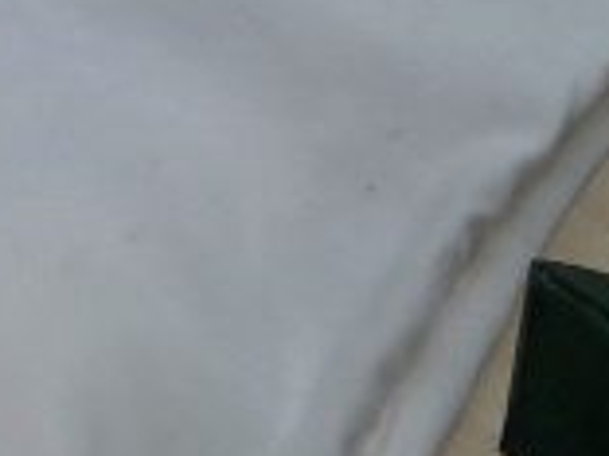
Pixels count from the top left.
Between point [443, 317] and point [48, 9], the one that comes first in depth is point [443, 317].
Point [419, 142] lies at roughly 185 mm from the camera.
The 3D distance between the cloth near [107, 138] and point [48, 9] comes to 50 mm.
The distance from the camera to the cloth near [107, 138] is 184 mm.
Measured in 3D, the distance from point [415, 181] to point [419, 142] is 10 mm.
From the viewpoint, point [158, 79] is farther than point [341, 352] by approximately 39 mm.
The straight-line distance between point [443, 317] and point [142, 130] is 75 mm.
